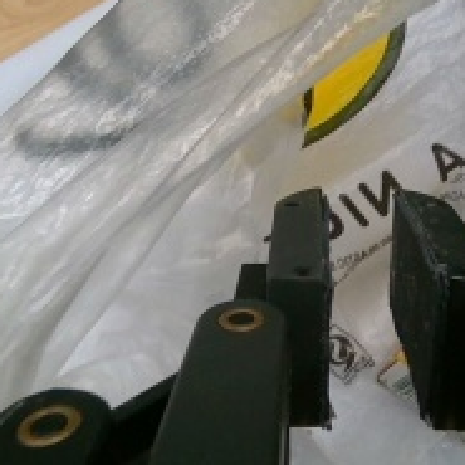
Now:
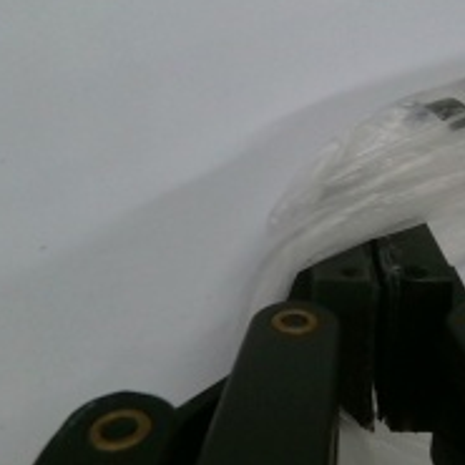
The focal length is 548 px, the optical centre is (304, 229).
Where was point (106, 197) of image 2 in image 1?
out of view
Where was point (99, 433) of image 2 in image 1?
on the gripper
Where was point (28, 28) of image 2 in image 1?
out of view
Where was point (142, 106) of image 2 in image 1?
out of view
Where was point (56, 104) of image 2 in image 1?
out of view
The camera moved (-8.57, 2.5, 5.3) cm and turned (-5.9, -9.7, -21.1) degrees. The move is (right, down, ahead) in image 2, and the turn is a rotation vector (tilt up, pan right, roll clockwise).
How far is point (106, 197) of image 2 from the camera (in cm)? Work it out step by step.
Match in image 1: out of view, so can't triangulate
Estimated depth ≈ 11.3 cm
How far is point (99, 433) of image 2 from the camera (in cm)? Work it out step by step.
Match in image 1: it moves with the camera, so can't triangulate
Estimated depth ≈ 5.9 cm
